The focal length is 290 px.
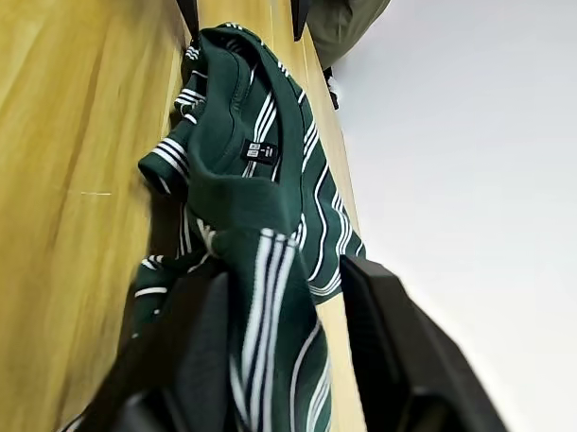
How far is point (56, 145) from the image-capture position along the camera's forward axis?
0.367 ft

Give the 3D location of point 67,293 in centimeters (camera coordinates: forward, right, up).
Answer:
(10.1, -7.8, -2.7)

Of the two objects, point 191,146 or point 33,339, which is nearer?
point 33,339

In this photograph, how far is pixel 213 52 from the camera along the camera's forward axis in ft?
0.631

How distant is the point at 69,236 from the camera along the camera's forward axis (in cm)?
10.7

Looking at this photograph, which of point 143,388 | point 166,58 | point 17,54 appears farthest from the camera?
point 166,58

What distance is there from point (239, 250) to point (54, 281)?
2.68 inches

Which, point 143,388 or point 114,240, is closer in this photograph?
point 143,388

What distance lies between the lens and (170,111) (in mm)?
183

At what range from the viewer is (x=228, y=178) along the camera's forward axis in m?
0.108

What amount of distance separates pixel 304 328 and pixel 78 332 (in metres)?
0.080

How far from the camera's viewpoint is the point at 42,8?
120 mm

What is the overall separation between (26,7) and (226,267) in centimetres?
13.0

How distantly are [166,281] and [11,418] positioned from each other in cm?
5.9

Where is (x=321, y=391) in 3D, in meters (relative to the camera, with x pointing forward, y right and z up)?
(0.101, 0.012, -0.064)

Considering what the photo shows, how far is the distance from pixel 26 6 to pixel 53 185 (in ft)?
0.238

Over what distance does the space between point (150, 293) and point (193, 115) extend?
0.325ft

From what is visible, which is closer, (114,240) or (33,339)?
(33,339)

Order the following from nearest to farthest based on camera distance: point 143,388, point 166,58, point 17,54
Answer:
point 143,388, point 17,54, point 166,58

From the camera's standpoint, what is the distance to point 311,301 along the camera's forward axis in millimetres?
95

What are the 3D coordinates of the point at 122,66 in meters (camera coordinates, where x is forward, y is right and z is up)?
(0.156, -0.086, 0.077)

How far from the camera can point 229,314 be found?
0.080 m

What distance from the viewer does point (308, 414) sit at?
0.095m
